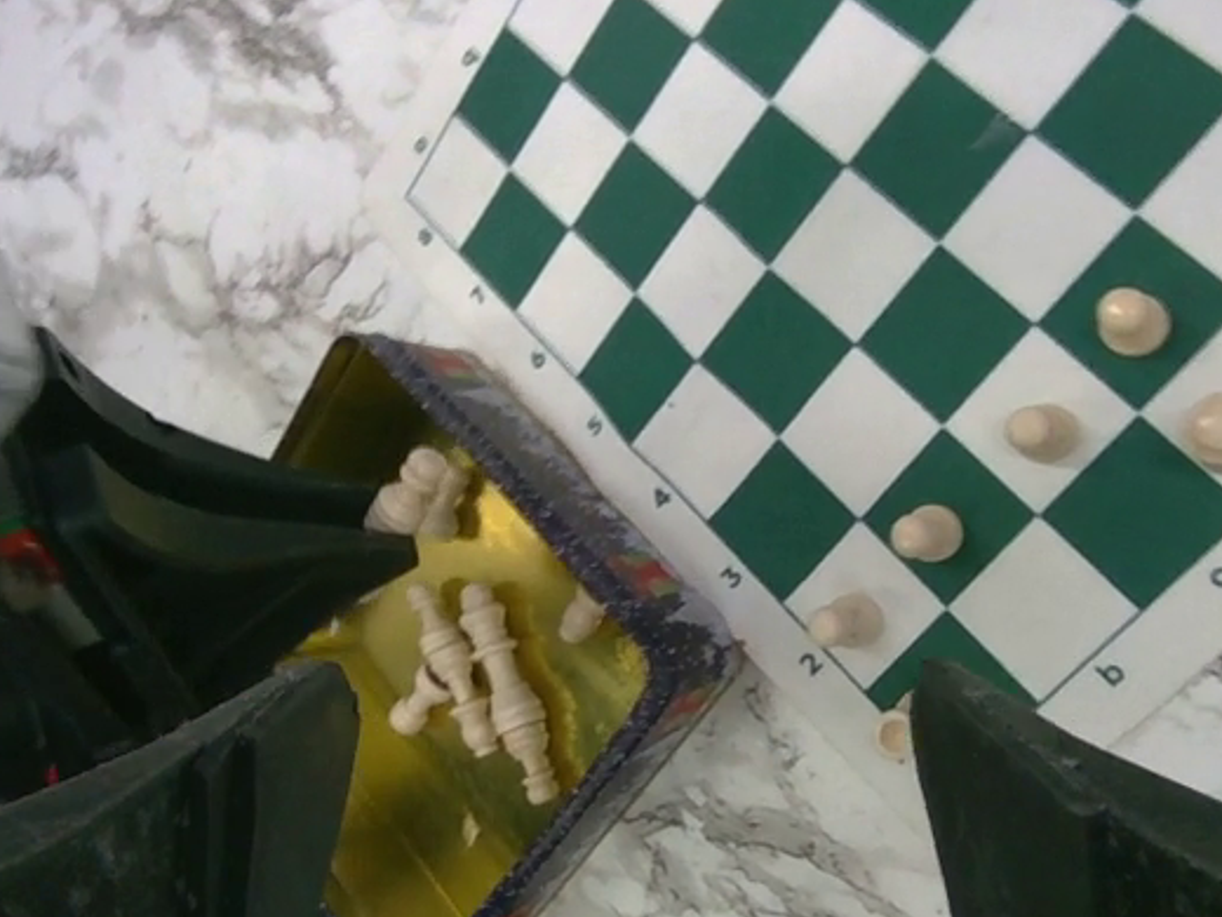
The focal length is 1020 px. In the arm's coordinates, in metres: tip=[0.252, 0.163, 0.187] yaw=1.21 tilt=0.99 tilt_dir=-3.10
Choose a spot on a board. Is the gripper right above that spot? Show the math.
Board: pixel (774, 203)
Going straight down, the gripper lands at: (954, 612)
Offset right in the picture: about -0.052 m
Offset up in the picture: about 0.127 m
Picture right, in the arm's axes = (cos(yaw), sin(yaw)) = (cos(1.21), sin(1.21)) = (0.353, 0.936)
Picture up, in the arm's axes = (-sin(yaw), cos(yaw)) = (-0.936, 0.353)
Move = offset right * picture right + offset up * picture up = -0.052 * (0.353, 0.936) + 0.127 * (-0.936, 0.353) = (-0.137, -0.004) m
New position = tip + move = (0.252, 0.163) + (-0.137, -0.004) = (0.115, 0.159) m
Length of the move = sqrt((-0.137)^2 + (-0.004)^2) = 0.137 m
Lined up (within 0.02 m)? 0.137 >= 0.02, so no
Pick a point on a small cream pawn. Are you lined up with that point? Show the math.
Small cream pawn: pixel (1133, 320)
Going straight down, the gripper lands at: (954, 612)
Offset right in the picture: about 0.051 m
Offset up in the picture: about 0.076 m
Picture right, in the arm's axes = (cos(yaw), sin(yaw)) = (cos(1.21), sin(1.21)) = (0.353, 0.936)
Picture up, in the arm's axes = (-sin(yaw), cos(yaw)) = (-0.936, 0.353)
Move = offset right * picture right + offset up * picture up = 0.051 * (0.353, 0.936) + 0.076 * (-0.936, 0.353) = (-0.053, 0.075) m
New position = tip + move = (0.252, 0.163) + (-0.053, 0.075) = (0.199, 0.238) m
Length of the move = sqrt((-0.053)^2 + 0.075^2) = 0.092 m
Lined up (within 0.02 m)? 0.092 >= 0.02, so no
